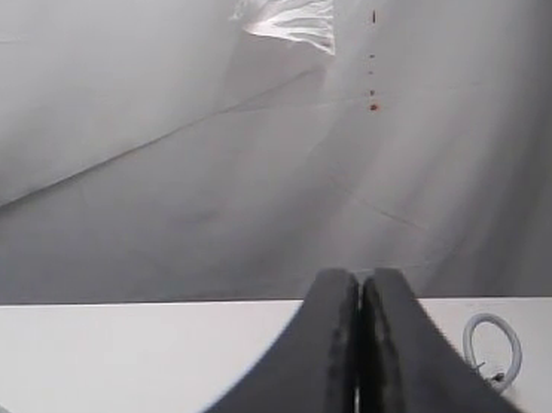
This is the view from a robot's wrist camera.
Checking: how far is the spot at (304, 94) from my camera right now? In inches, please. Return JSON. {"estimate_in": 36.7}
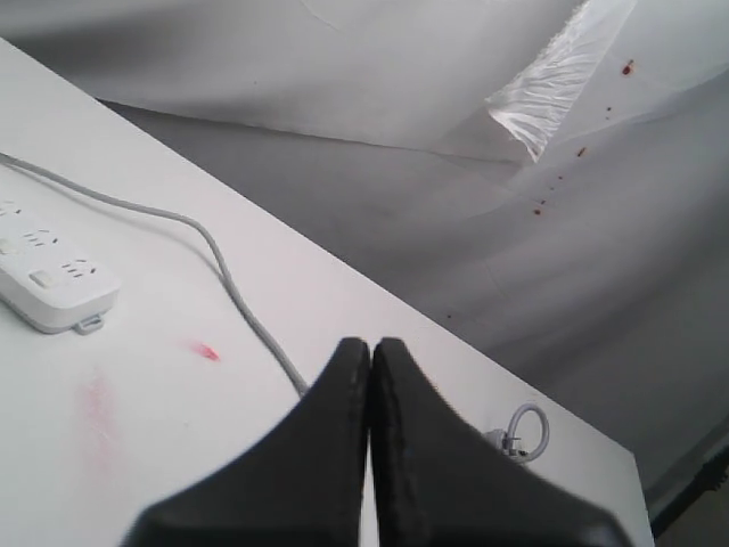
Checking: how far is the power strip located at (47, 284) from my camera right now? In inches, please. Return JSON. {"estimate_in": 16.5}
